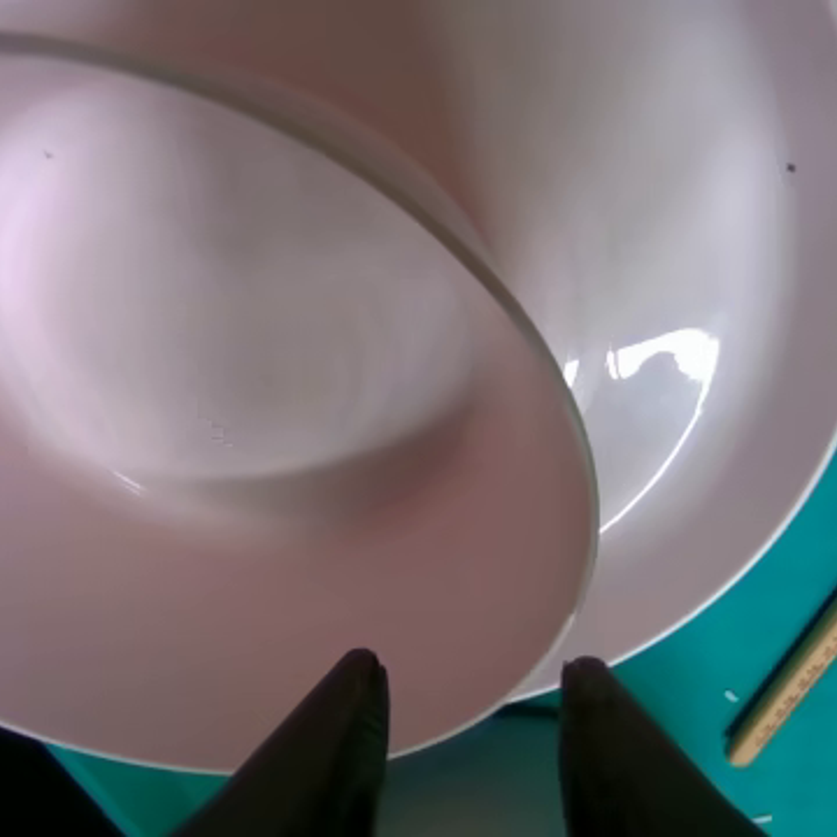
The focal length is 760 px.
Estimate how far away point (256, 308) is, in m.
0.13
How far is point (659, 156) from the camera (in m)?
0.11
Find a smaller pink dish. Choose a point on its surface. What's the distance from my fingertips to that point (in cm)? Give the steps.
Where the fingertips would meet: at (468, 688), depth ≈ 9.5 cm
Smaller pink dish: at (161, 445), depth ≈ 15.1 cm
Forward = object depth − fingertip depth = 15.1 − 9.5 = 5.6 cm
Right of the fingertips ≈ -6.2 cm
Down from the fingertips ≈ -2.9 cm
Total distance = √(forward² + right² + down²) = √(5.6² + (-6.2)² + (-2.9)²) = 8.8 cm
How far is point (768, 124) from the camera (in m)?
0.11
